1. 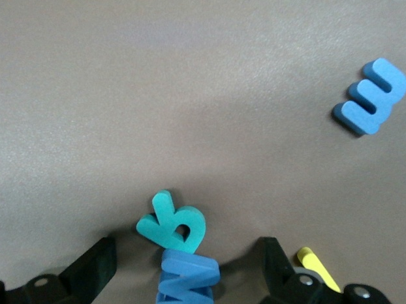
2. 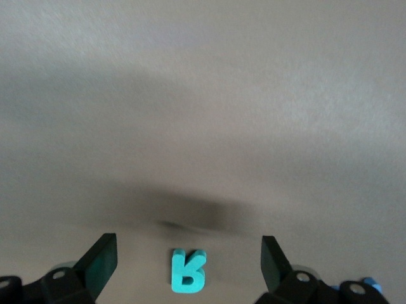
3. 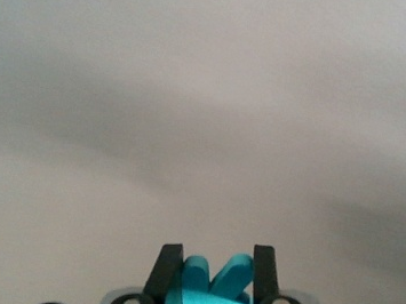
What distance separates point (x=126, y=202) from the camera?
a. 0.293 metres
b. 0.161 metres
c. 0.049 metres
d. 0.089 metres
a
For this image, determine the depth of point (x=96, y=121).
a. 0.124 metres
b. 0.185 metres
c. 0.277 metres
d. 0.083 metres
c
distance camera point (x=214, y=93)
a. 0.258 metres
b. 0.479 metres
a
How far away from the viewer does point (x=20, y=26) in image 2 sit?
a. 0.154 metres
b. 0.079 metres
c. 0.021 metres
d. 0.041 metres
a
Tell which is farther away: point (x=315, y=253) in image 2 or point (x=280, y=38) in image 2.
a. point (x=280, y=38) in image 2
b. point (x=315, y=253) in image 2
b
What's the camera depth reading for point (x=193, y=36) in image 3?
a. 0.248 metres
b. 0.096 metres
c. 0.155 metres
a
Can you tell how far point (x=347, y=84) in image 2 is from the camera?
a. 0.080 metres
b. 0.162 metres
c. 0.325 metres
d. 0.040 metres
b
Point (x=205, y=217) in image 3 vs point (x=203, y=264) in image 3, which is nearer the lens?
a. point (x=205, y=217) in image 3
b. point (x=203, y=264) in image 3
b
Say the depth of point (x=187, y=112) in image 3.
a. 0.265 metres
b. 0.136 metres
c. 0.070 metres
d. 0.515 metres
a
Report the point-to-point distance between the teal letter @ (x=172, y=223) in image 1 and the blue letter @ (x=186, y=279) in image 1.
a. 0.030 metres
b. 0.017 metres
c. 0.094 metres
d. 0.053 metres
a
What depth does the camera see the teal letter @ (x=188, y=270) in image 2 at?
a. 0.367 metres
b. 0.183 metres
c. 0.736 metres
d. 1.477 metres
b
